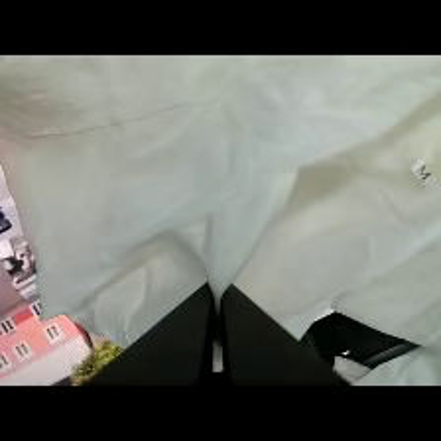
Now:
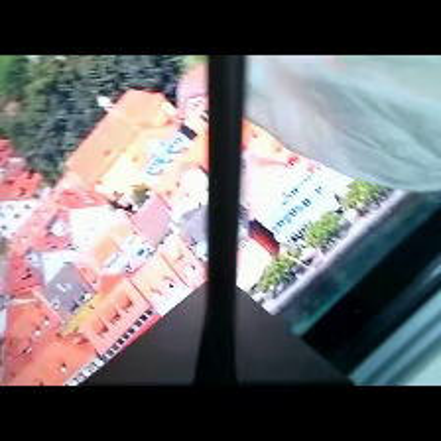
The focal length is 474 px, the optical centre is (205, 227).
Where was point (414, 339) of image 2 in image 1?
out of view
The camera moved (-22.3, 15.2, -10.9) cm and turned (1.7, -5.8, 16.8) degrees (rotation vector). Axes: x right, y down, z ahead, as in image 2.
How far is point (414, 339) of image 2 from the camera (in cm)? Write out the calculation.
Match in image 1: out of view, so can't triangulate
Depth by eye ≈ 42.6 cm
